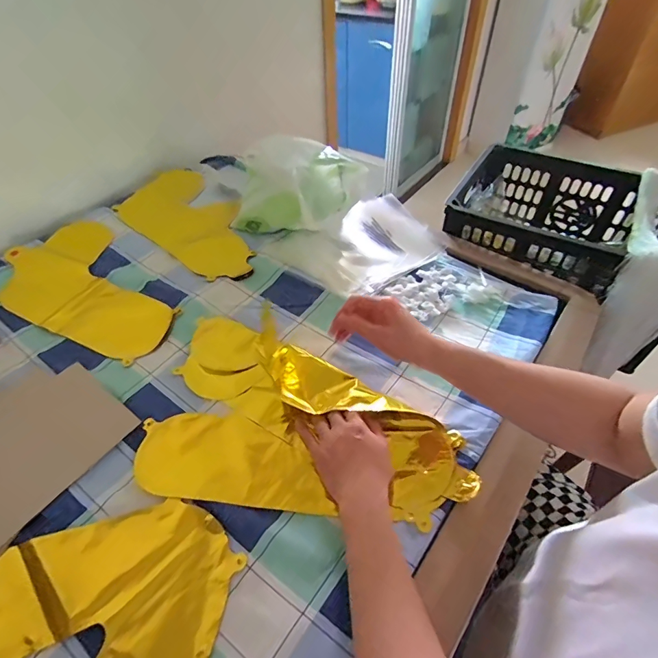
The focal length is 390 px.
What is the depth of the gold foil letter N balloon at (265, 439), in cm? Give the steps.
Opposite edges: (140, 443), (479, 487)
True size ~ 44.1 cm
Size in pixels = sqrt((479 - 140)**2 + (487 - 443)**2) = 342 px
Distance from the camera = focal length * true size / size in pixels = 390 * 44.1 / 342 = 50.3 cm
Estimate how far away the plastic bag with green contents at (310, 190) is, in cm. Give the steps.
Opposite edges: (244, 183), (373, 183)
True size ~ 25.1 cm
Size in pixels = 373 - 244 = 129 px
Distance from the camera = focal length * true size / size in pixels = 390 * 25.1 / 129 = 75.9 cm
